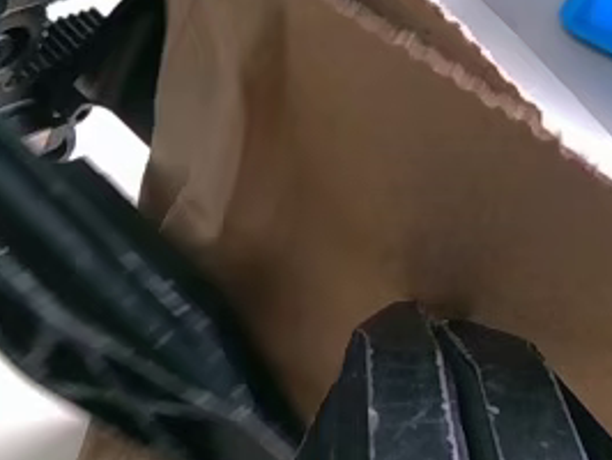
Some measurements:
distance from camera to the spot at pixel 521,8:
38.3 cm
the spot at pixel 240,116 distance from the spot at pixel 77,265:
2.7 cm
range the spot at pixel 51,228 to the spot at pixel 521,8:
31.4 cm
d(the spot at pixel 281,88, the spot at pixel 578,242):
3.5 cm
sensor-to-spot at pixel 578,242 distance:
8.7 cm
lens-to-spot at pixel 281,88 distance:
9.8 cm
